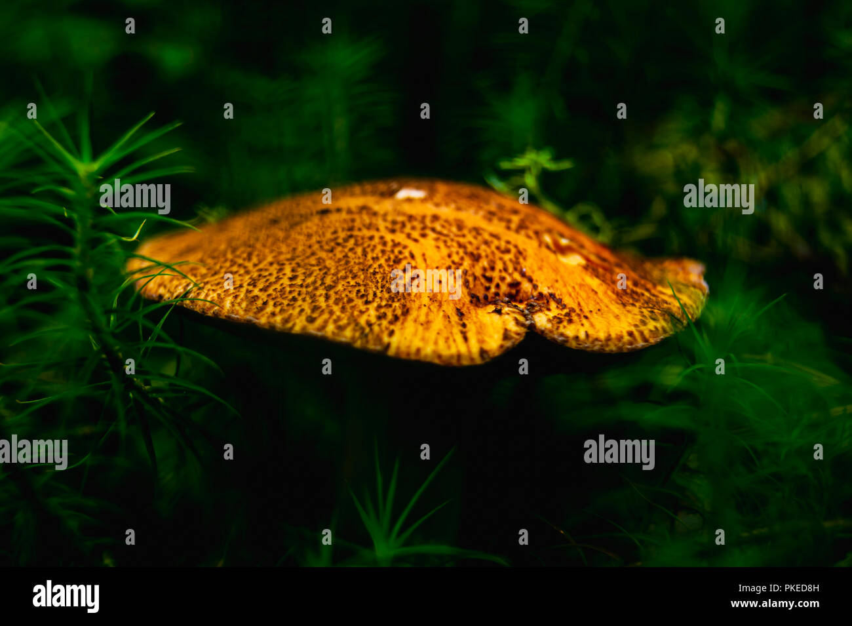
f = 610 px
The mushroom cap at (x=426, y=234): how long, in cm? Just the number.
8.0

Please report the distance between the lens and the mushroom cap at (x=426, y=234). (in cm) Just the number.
8.6

